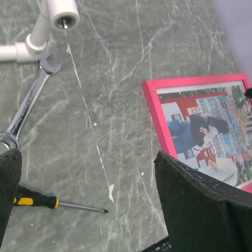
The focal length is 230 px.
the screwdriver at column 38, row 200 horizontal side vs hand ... left
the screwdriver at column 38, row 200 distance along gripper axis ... 5.0 centimetres
